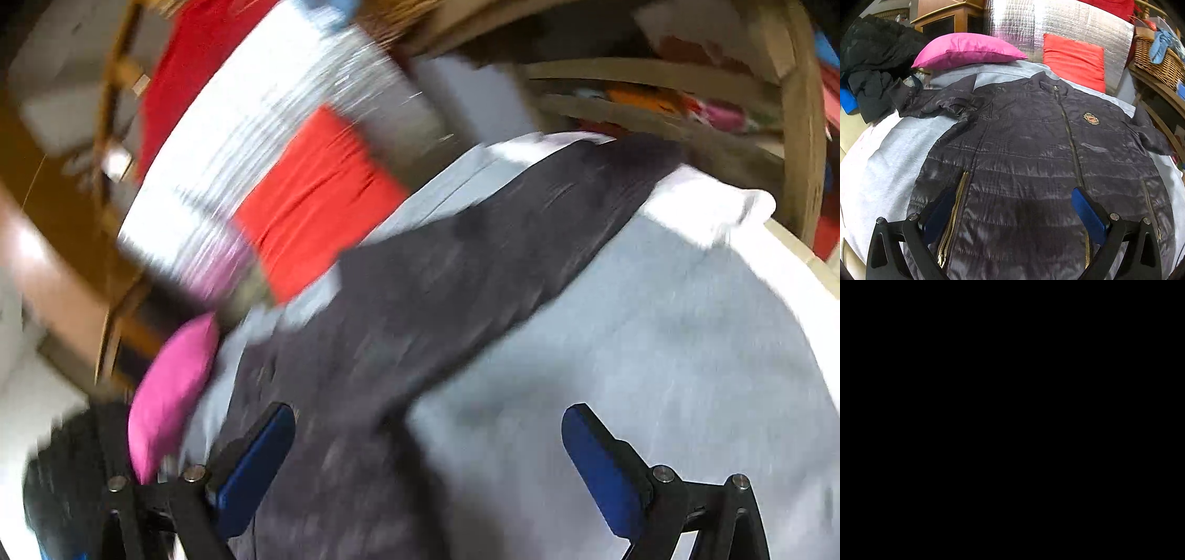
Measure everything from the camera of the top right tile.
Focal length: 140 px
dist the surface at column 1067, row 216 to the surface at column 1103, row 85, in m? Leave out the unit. 0.80
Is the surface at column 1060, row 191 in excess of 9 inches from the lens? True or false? false
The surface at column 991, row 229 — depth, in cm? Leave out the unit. 12
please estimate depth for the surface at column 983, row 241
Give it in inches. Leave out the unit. 4
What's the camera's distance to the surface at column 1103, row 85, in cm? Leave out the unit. 63
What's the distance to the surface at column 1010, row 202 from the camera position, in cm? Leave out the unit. 15
